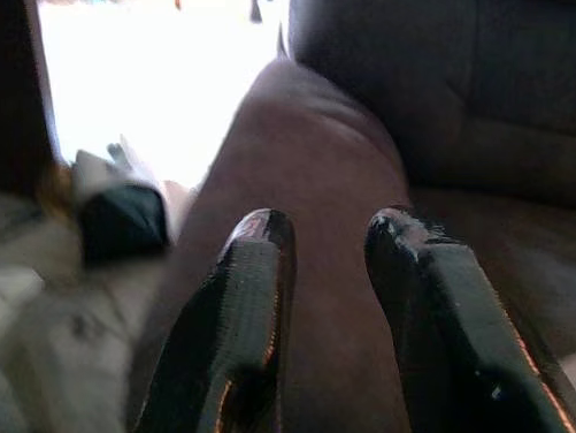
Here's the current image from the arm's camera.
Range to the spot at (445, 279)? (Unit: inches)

2.6 inches.

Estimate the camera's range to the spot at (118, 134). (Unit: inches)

44.3 inches.

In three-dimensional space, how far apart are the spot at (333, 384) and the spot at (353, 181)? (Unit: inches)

10.1 inches.

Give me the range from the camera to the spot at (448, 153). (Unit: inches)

31.5 inches.

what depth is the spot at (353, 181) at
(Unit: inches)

21.1 inches.

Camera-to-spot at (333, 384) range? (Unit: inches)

13.3 inches.

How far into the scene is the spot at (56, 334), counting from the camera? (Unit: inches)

39.5 inches.

